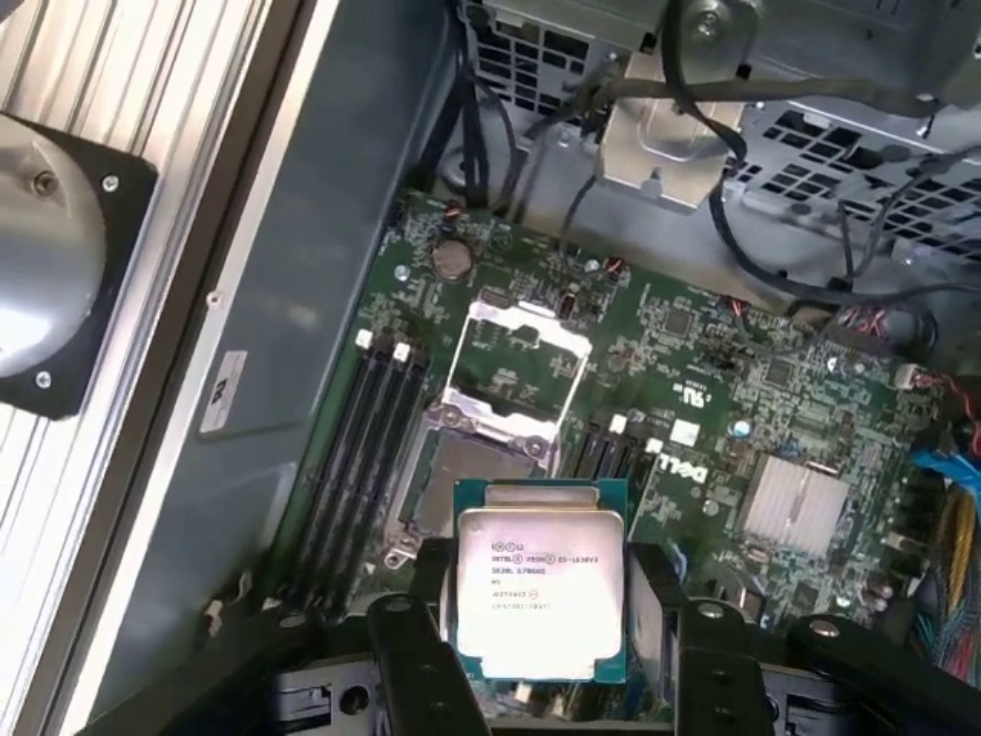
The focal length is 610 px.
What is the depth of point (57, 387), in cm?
34.5
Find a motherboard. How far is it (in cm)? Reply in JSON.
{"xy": [509, 353], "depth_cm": 32.0}
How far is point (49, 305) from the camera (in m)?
0.32
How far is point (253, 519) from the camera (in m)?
0.29
